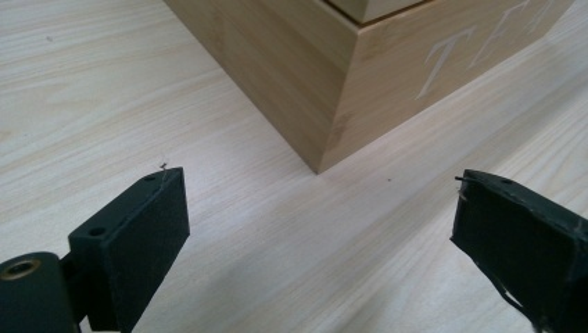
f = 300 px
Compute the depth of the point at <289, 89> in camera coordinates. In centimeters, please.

It's roughly 12.7 centimeters from the lens.

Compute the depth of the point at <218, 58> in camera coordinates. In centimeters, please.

It's roughly 17.7 centimeters from the lens.

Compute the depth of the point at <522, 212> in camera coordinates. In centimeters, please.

It's roughly 6.8 centimeters from the lens.

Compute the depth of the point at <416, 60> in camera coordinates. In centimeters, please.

It's roughly 11.8 centimeters from the lens.

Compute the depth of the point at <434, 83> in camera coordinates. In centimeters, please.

It's roughly 15.2 centimeters from the lens.

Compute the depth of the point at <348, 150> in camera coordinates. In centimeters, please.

It's roughly 14.5 centimeters from the lens.

